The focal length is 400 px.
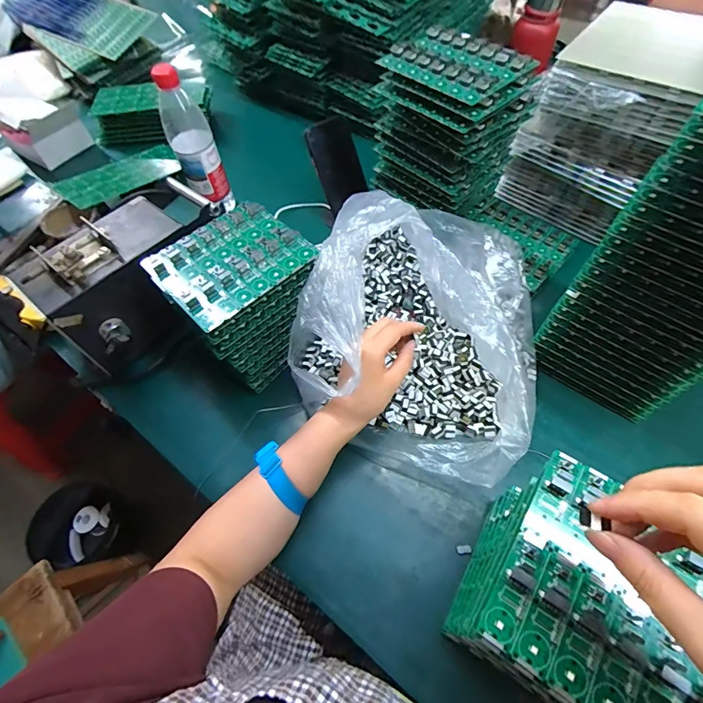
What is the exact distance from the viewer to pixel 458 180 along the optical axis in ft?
1.69

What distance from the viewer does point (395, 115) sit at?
0.54 metres

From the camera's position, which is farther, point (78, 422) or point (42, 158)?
point (78, 422)

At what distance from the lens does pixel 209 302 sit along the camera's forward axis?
0.41 m

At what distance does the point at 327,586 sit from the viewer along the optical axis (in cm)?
39.1

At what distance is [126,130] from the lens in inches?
31.33

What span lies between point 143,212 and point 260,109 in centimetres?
57.4

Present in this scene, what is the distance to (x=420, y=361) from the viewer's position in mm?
496

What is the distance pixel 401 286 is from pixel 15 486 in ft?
3.93

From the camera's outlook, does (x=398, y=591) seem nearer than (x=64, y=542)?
Yes

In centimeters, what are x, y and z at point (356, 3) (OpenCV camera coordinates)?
(0.9, -56.7, 64.6)

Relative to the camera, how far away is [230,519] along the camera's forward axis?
15.02 inches

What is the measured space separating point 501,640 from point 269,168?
3.567 feet

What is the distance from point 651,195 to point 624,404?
0.26 m

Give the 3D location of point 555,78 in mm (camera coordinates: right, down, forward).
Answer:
(260, -348, 504)

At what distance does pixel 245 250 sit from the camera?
1.466ft

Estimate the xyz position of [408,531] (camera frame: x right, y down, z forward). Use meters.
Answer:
(0.060, 0.190, 0.419)

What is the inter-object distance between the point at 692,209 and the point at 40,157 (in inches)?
39.67

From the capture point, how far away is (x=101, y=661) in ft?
0.73

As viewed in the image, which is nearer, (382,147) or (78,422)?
(382,147)

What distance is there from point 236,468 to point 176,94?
1.720 feet

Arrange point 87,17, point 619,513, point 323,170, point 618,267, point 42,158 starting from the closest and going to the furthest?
point 619,513, point 618,267, point 323,170, point 42,158, point 87,17

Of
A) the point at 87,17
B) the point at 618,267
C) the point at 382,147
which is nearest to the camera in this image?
the point at 618,267
